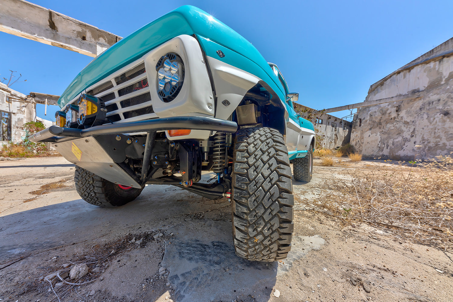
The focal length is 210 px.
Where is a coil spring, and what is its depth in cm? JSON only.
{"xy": [219, 152], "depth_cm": 161.3}
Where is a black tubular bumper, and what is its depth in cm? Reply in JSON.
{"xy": [137, 127], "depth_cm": 109.7}
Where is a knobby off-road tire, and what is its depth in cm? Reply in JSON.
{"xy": [261, 195], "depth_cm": 124.3}
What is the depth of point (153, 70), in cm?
122.1
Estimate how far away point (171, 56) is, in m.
1.175
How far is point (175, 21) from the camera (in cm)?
117.5
